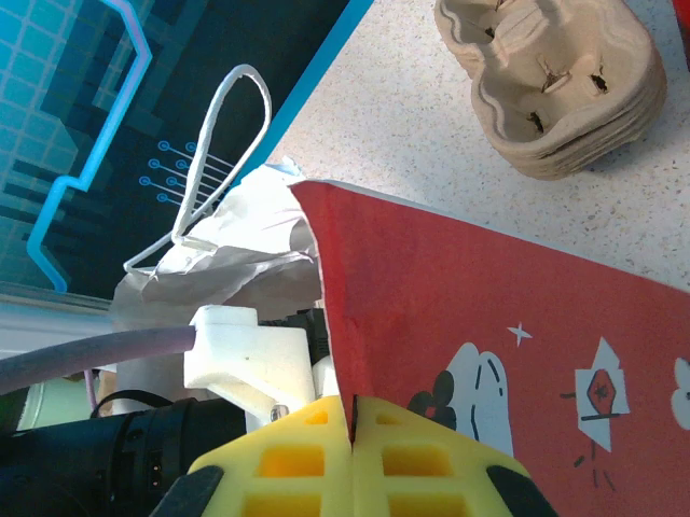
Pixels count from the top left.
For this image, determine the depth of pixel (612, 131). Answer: approximately 262 millimeters
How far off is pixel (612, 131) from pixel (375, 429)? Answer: approximately 272 millimeters
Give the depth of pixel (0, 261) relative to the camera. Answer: approximately 705 millimeters
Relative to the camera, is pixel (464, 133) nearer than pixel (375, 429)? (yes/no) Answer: no
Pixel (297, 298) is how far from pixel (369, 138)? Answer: approximately 391 millimeters
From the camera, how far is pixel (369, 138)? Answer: approximately 525 millimeters
